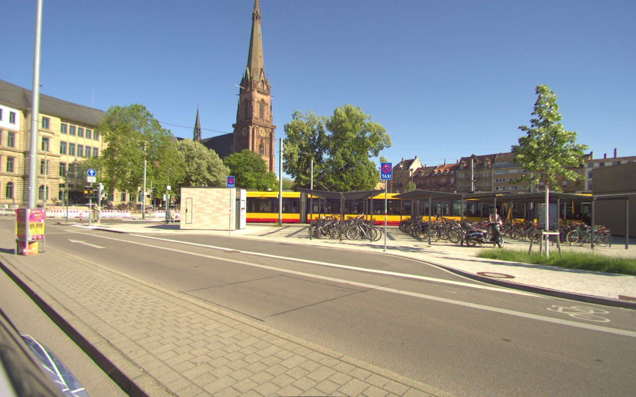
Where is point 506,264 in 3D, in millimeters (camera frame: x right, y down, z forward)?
(5647, 1912, 9642)

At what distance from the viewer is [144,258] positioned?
9821 mm

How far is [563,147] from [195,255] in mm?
12363

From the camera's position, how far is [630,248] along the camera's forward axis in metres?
14.9

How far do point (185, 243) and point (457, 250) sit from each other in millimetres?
11882

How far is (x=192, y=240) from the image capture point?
53.1 feet

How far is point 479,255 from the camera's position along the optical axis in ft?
39.3

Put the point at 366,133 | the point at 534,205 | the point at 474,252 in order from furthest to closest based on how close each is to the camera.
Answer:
the point at 366,133
the point at 534,205
the point at 474,252

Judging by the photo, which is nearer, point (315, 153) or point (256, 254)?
point (256, 254)

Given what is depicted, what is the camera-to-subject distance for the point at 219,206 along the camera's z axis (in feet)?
71.9

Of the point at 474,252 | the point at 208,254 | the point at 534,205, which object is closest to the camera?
the point at 208,254

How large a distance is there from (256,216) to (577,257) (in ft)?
89.0

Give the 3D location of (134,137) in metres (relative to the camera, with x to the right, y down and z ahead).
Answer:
(-32.63, -10.74, 60.43)

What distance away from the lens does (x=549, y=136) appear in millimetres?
11212

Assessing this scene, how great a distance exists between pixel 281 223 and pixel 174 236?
9.45 metres

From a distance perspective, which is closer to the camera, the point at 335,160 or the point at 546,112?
the point at 546,112

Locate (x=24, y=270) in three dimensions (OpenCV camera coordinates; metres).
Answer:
(-6.16, 1.51, 7.05)

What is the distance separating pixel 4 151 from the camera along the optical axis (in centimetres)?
5939

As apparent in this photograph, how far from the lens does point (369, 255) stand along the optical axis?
11.3 m

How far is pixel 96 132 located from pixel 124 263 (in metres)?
66.7

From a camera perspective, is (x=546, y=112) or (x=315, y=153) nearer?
(x=546, y=112)

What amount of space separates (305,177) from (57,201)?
1995 inches

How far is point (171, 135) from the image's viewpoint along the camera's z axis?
2622 inches
